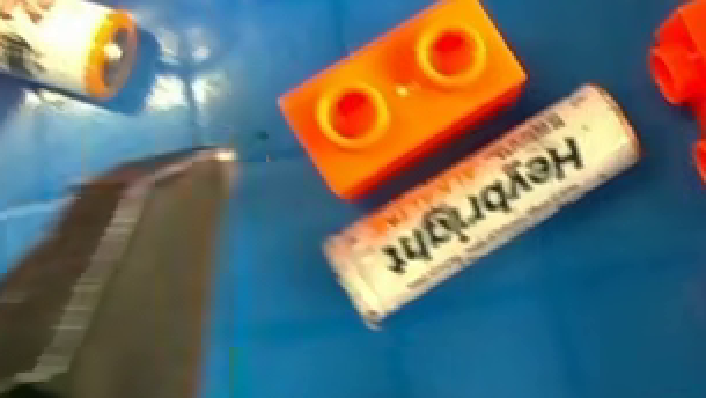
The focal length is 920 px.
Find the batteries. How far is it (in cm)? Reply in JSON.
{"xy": [480, 202], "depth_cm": 12.9}
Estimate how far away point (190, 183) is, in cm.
9.4
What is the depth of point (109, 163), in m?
0.142
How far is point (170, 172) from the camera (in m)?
0.092
